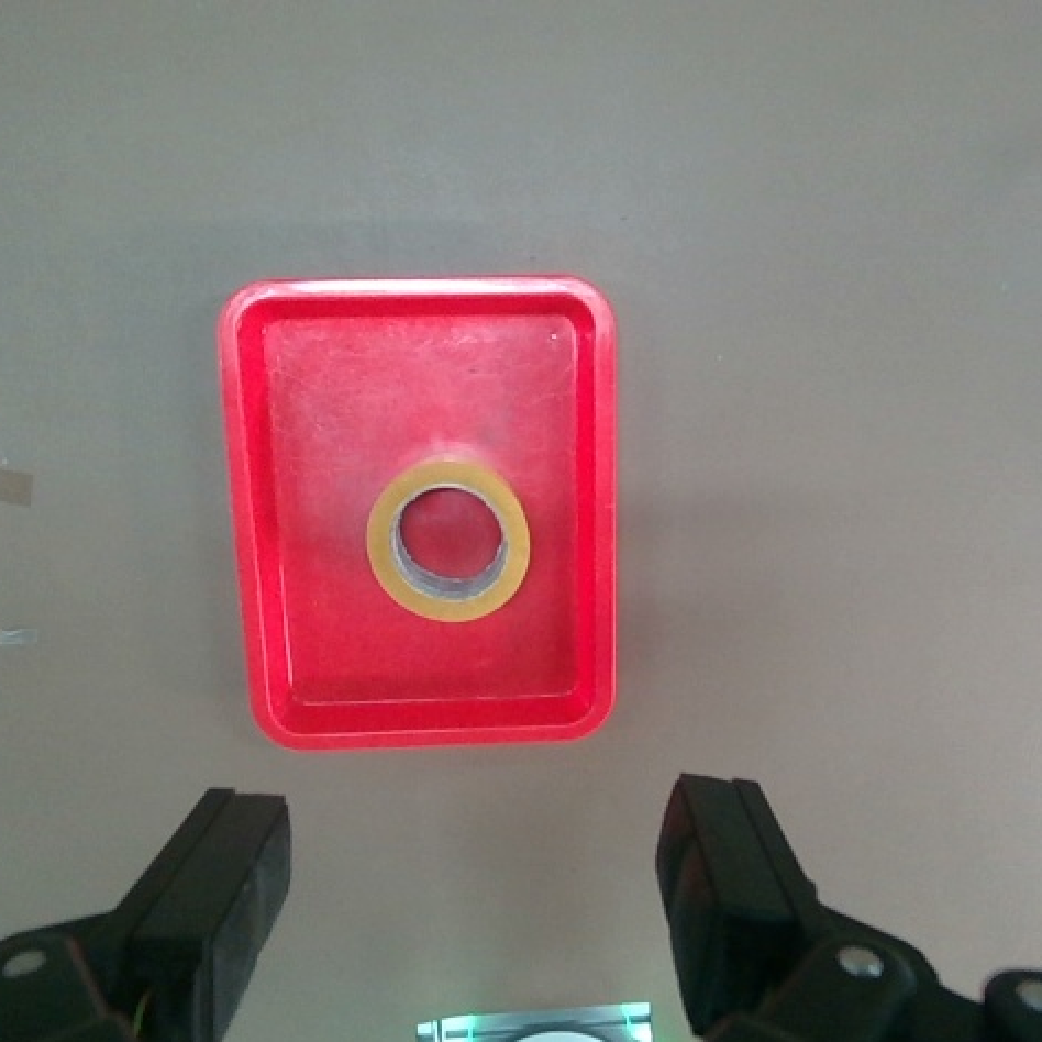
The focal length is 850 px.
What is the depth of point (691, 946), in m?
0.200
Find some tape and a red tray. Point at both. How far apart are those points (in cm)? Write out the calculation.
Tape: at (445, 599), depth ≈ 59.6 cm
Red tray: at (420, 423), depth ≈ 60.6 cm
Offset in the image plane ≈ 12.6 cm
Depth offset = 60.6 - 59.6 = 1.0 cm
Total distance = sqrt(offset in the image plane^2 + depth offset^2) = sqrt(12.6^2 + 1.0^2) = 12.6 cm
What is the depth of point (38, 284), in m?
0.574
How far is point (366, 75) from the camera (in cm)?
55.7
